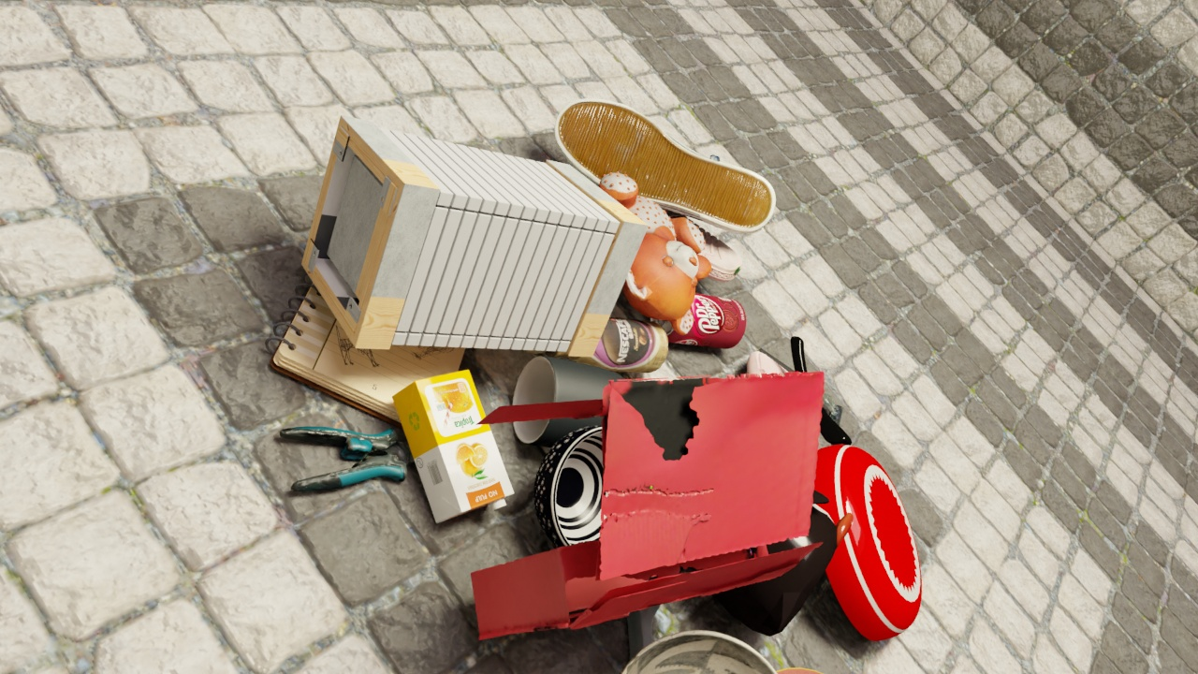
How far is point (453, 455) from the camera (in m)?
0.72
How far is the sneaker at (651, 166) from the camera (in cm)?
110.9
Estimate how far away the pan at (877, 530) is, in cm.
96.2
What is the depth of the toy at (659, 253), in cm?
96.8
